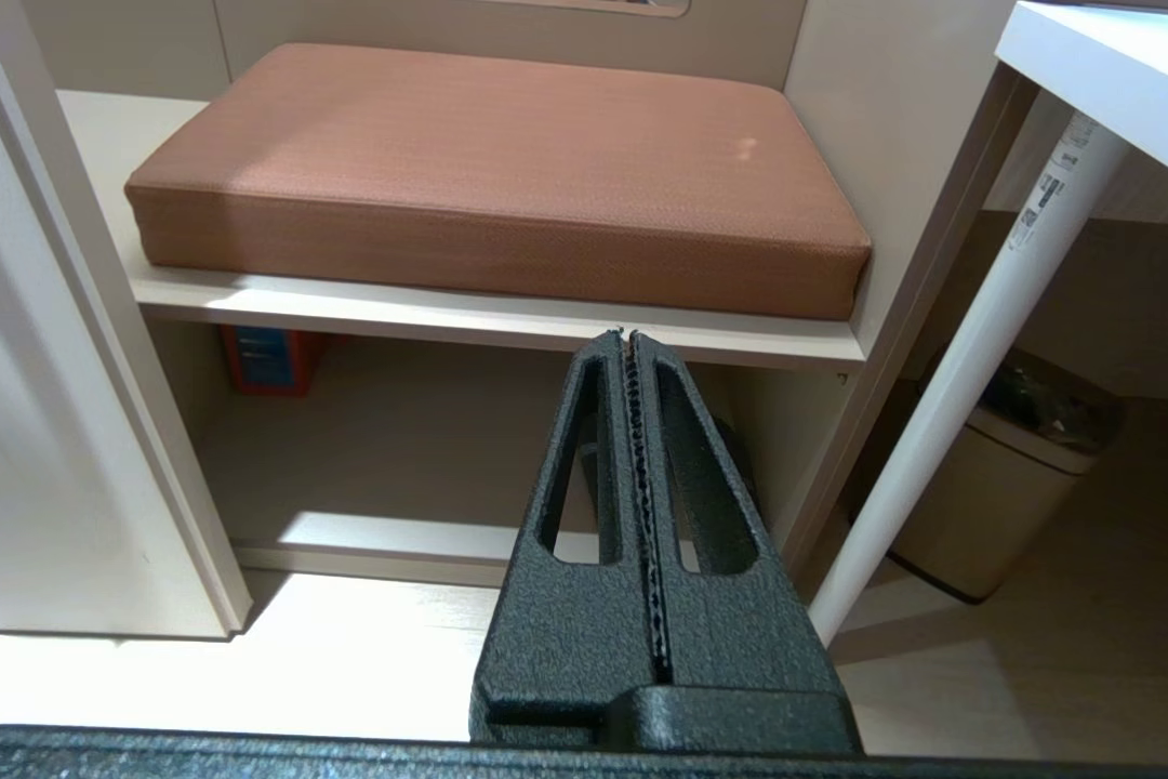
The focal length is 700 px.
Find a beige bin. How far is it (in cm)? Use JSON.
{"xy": [1012, 469], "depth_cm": 81.5}
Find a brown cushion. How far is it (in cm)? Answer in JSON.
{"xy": [383, 166], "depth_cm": 66.9}
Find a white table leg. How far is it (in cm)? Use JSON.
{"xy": [1089, 149], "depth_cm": 43.6}
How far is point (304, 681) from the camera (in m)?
0.815
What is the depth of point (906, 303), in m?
0.601
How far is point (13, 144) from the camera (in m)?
0.456
